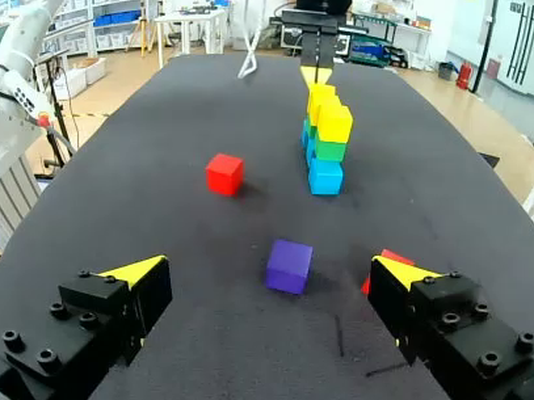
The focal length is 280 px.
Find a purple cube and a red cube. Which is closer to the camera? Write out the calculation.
Purple cube: at (287, 270), depth ≈ 18.9 cm
Red cube: at (223, 169), depth ≈ 27.9 cm
Depths: 18.9 < 27.9
Closer to the camera: purple cube
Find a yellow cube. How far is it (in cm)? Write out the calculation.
Position in the image: (333, 114)
Edge pixels: (319, 120), (352, 120)
Size in the image = 352 − 319 = 33 px
Actual size ≈ 3.4 cm
Distance from the camera = focal length × actual size ÷ size in the image = 280 × 3.4 ÷ 33 = 28.8 cm
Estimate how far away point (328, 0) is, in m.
0.288
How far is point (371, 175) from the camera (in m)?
0.335
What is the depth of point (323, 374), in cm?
14.7
